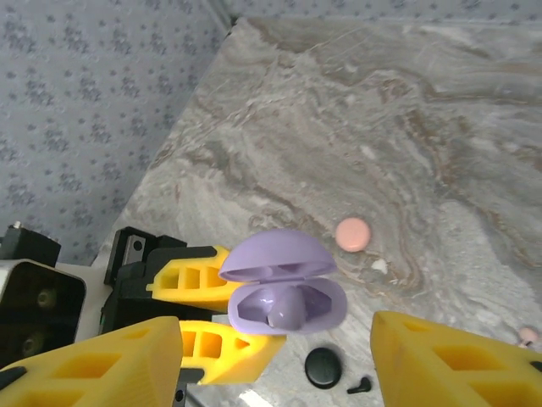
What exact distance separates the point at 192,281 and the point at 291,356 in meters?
0.35

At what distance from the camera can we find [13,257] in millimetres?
133

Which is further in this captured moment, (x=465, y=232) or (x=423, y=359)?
(x=465, y=232)

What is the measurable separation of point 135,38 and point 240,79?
228 mm

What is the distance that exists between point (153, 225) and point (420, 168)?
49.3 cm

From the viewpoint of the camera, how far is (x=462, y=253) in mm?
415

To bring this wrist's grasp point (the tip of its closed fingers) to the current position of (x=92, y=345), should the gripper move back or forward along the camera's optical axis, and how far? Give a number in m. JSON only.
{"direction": "back", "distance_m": 0.020}

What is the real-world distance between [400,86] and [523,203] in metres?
0.25

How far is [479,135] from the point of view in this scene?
0.46m

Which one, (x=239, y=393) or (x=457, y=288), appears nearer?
(x=457, y=288)

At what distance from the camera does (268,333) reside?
13.0 cm

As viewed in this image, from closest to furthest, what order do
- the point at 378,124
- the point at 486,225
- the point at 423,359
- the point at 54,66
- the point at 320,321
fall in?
1. the point at 423,359
2. the point at 320,321
3. the point at 486,225
4. the point at 378,124
5. the point at 54,66

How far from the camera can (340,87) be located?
0.59m

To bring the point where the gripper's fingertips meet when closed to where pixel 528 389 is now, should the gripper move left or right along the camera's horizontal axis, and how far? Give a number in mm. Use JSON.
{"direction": "right", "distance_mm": 43}

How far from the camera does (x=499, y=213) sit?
1.359ft

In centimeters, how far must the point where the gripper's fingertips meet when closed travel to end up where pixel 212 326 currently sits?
6.2

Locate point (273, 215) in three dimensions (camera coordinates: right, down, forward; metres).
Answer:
(0.003, 0.020, 0.549)

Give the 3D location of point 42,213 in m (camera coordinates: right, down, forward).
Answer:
(-0.448, 0.018, 0.640)

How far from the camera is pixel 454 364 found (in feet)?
0.23

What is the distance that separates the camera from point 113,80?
0.67m

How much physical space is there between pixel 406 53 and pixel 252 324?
1.883 feet

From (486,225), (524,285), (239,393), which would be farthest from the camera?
(239,393)

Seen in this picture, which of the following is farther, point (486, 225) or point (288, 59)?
point (288, 59)

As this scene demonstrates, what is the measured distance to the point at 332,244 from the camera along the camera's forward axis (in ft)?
1.61

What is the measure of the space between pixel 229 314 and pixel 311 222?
0.39 metres

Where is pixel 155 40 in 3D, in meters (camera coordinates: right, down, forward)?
(-0.254, -0.356, 0.715)

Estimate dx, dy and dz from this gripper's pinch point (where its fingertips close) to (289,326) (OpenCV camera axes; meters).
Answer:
(0.005, 0.010, 0.029)
